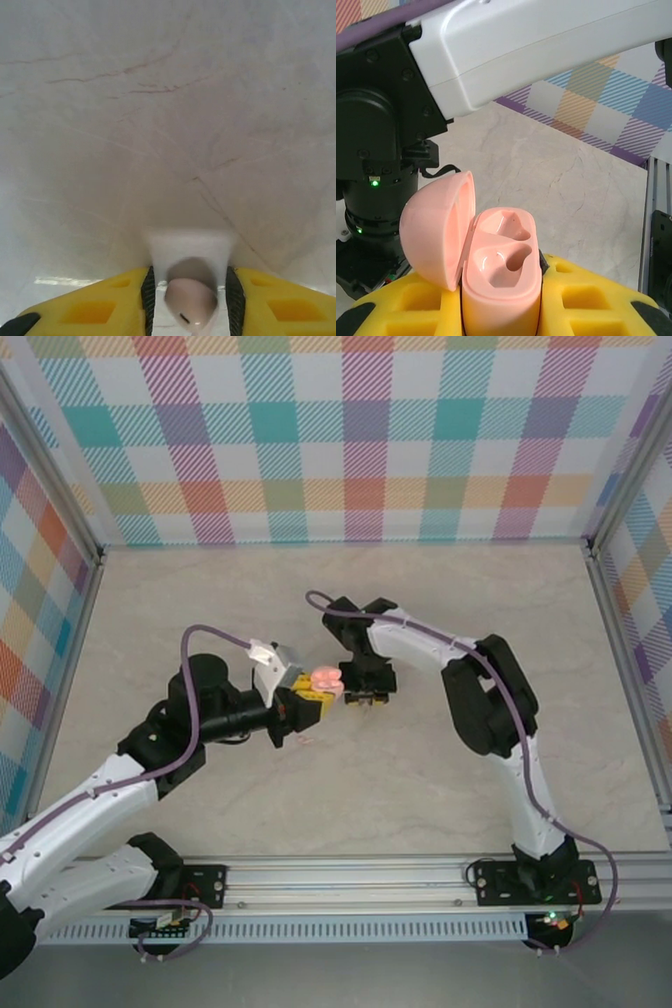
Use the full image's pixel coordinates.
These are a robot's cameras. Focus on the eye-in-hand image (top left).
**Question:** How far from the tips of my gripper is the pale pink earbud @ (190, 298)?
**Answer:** Estimated at 6mm.

